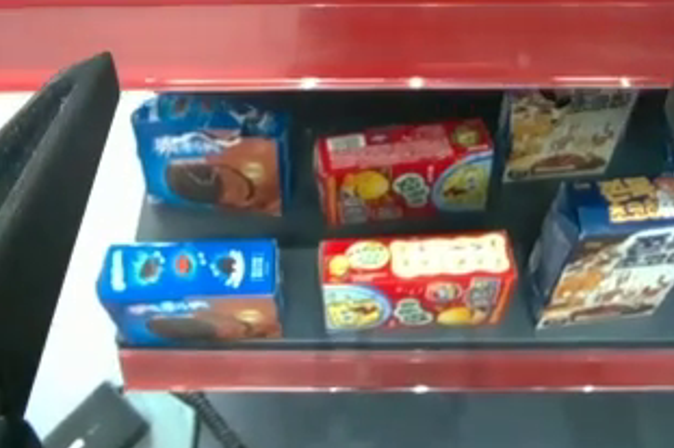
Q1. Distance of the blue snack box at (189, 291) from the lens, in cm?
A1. Roughly 52.0 centimetres.

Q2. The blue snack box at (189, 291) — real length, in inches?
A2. Roughly 5.2 inches.

